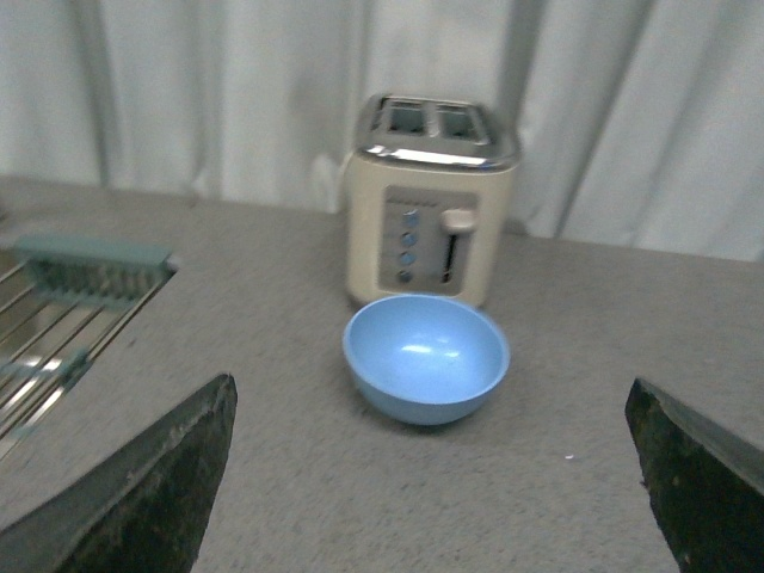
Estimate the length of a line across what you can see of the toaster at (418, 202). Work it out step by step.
Real size ≈ 15.0 cm
Opposite edges: (348, 197), (506, 209)
Size in pixels = √((506 − 348)² + (209 − 197)²) = 158 px
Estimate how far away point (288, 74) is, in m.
0.626
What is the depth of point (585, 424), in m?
0.411
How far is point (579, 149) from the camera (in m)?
0.638
